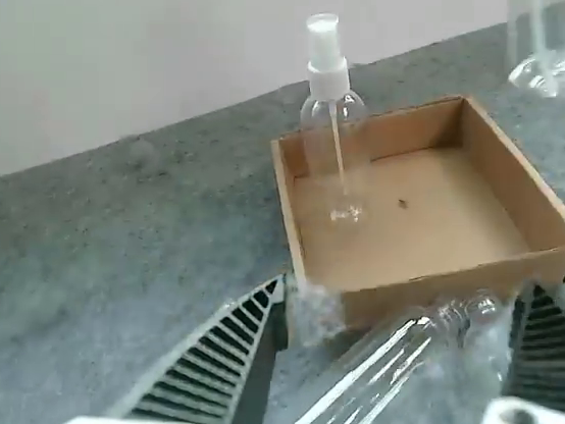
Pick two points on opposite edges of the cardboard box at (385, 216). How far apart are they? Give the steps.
Real size ≈ 15.5 cm
Edges: (287, 239), (544, 181)
Size in pixels = √((544 - 287)² + (239 - 181)²) = 263 px
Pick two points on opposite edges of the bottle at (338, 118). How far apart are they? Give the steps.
Real size ≈ 4.0 cm
Edges: (301, 120), (366, 117)
Size in pixels = √((366 - 301)² + (120 - 117)²) = 65 px
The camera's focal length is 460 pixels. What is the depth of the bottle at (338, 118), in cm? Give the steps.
Distance from the camera = focal length · real size / size in pixels = 460 · 4.0 / 65 = 28.3 cm
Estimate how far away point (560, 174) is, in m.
0.333
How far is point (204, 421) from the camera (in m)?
0.082
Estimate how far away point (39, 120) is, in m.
0.418
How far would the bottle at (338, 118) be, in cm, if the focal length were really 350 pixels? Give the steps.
Distance from the camera = focal length · real size / size in pixels = 350 · 4.0 / 65 = 21.5 cm
